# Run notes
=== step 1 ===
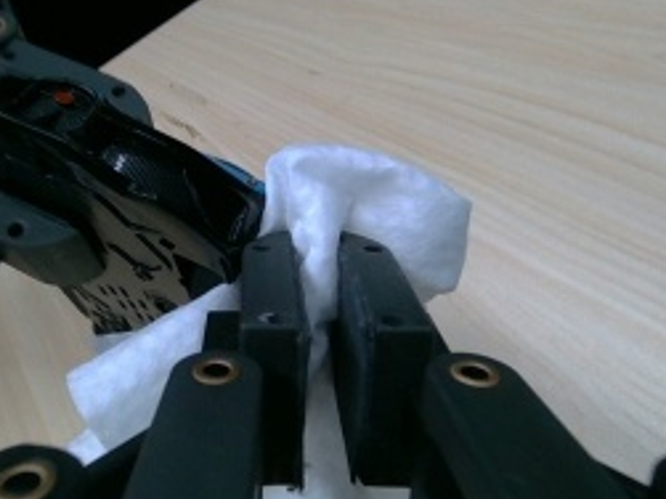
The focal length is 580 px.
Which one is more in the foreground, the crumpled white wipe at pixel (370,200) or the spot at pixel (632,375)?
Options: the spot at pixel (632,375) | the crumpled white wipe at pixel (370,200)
the crumpled white wipe at pixel (370,200)
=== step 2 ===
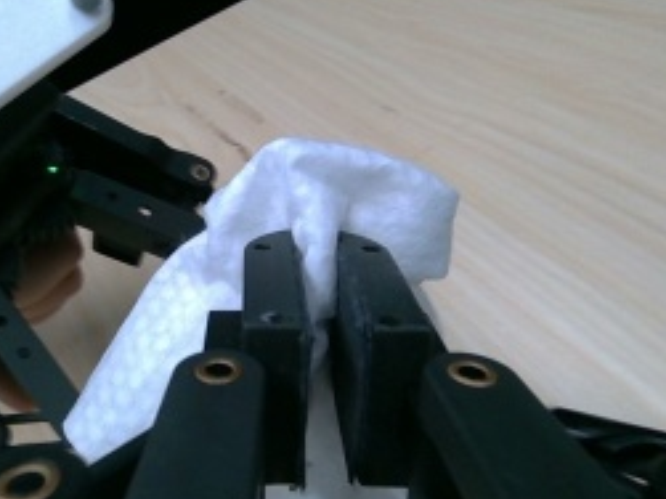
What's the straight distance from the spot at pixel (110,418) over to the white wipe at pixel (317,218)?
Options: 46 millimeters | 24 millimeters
46 millimeters
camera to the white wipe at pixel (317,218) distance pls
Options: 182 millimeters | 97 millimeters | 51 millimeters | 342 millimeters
97 millimeters
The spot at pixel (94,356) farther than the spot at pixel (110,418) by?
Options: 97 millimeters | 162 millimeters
162 millimeters
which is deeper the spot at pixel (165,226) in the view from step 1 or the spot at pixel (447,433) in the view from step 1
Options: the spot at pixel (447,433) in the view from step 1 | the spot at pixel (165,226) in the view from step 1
the spot at pixel (165,226) in the view from step 1
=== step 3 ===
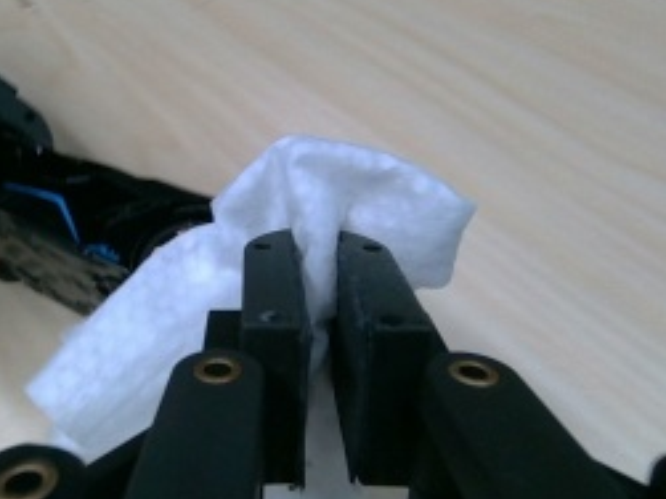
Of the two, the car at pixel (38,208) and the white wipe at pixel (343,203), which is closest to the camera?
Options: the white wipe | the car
the white wipe
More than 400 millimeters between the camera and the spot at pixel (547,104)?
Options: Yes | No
No
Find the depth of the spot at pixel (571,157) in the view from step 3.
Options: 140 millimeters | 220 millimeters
220 millimeters
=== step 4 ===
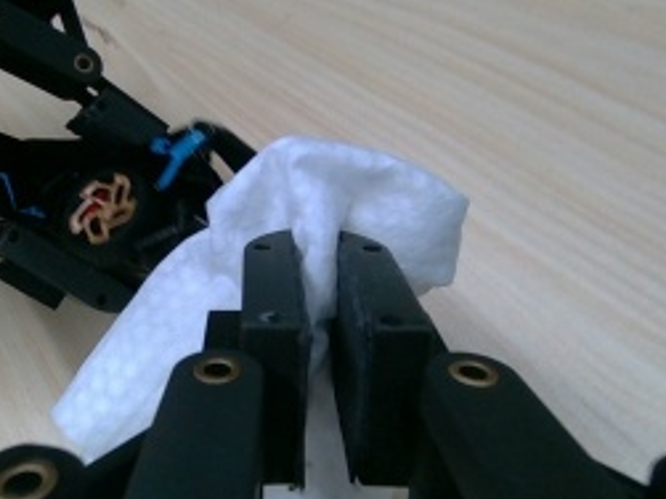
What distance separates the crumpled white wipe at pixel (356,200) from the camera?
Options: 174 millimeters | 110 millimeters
110 millimeters
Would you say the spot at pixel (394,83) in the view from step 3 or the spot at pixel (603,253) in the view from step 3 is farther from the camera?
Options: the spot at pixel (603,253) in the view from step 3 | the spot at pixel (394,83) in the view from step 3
the spot at pixel (394,83) in the view from step 3
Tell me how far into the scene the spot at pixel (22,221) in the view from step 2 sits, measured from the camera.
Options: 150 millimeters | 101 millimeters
150 millimeters
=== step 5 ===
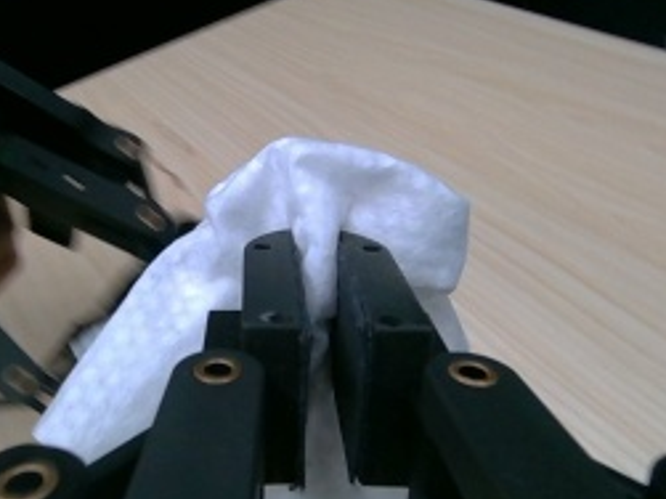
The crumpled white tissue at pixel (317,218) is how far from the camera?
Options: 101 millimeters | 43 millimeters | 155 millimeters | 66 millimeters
101 millimeters
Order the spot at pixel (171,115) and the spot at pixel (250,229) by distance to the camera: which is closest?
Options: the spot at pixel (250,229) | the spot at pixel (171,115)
the spot at pixel (250,229)
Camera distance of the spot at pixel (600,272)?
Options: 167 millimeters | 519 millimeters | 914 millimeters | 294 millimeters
294 millimeters
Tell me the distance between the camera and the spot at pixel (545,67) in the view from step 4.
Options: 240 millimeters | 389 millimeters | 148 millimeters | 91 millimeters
240 millimeters
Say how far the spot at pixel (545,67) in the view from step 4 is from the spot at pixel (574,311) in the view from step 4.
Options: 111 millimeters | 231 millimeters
111 millimeters
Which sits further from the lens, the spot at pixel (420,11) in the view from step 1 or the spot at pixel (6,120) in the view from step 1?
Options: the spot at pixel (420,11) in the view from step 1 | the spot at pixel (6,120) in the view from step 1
the spot at pixel (420,11) in the view from step 1
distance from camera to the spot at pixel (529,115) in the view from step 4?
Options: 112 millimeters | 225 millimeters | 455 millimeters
225 millimeters
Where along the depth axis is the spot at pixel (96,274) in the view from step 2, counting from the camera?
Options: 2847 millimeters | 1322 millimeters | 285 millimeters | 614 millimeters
285 millimeters
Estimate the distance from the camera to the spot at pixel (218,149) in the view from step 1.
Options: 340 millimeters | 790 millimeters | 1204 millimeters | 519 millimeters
340 millimeters
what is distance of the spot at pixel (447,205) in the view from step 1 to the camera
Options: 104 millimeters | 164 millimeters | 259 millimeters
104 millimeters
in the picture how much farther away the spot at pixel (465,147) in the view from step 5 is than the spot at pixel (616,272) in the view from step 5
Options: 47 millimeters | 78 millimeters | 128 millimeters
78 millimeters
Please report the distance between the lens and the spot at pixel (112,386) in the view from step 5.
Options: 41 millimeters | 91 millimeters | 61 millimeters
91 millimeters
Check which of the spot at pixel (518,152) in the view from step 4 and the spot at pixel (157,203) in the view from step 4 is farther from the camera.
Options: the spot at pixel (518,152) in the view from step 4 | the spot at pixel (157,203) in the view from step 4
the spot at pixel (518,152) in the view from step 4
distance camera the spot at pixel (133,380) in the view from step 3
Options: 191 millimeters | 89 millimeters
89 millimeters
